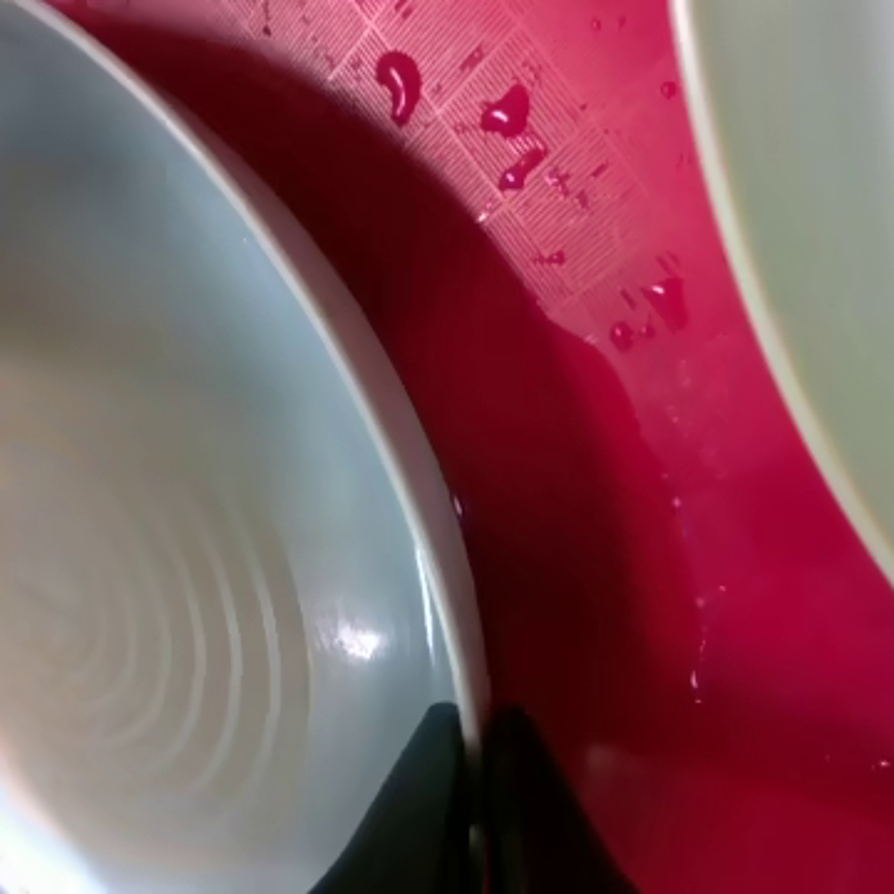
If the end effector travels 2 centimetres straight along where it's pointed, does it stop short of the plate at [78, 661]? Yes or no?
yes
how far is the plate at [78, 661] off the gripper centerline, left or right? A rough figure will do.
7 centimetres left
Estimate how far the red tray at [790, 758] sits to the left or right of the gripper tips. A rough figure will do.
4 centimetres right
